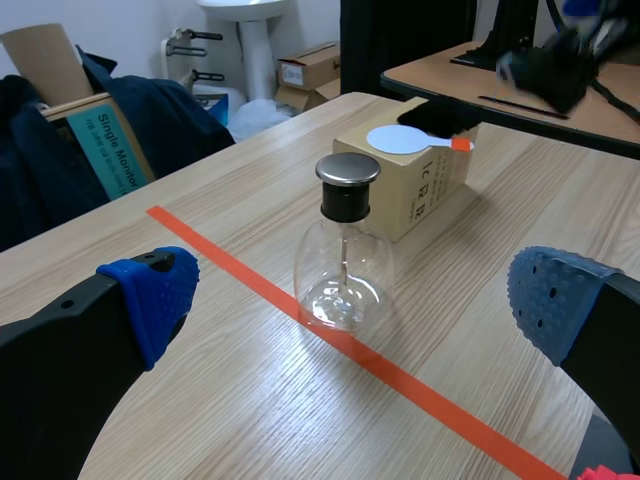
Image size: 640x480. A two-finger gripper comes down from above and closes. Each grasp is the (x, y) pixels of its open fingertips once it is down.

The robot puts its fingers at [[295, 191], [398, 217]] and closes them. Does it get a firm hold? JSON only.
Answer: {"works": true}

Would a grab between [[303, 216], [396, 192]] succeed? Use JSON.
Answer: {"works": true}

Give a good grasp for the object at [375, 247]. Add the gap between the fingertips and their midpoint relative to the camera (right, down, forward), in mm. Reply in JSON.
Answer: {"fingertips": [[294, 191], [400, 215]], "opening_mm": 89, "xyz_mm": [17, -35, 308]}

